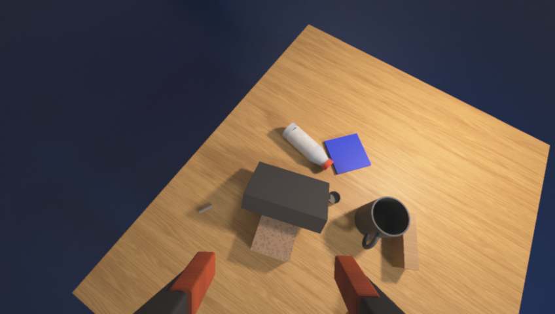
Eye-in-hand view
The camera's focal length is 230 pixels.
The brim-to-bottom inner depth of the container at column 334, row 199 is 1.3 centimeters.
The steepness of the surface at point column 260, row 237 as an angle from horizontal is 0°.
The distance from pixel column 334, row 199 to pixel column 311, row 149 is 13.7 centimeters.
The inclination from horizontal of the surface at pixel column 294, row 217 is 58°.
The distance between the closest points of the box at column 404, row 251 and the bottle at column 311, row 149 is 18.7 centimeters.
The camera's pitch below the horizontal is 68°.
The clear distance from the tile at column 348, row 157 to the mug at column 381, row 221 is 9.1 centimeters.
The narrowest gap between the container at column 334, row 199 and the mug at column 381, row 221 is 4.8 centimeters.
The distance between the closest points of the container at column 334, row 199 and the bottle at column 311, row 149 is 5.3 centimeters.
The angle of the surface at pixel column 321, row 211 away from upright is 58°.
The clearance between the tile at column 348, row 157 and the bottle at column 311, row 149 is 1.1 centimeters.
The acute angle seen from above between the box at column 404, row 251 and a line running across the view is 81°.
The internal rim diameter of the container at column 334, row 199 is 3.0 centimeters.
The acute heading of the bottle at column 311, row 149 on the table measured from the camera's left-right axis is 45°.
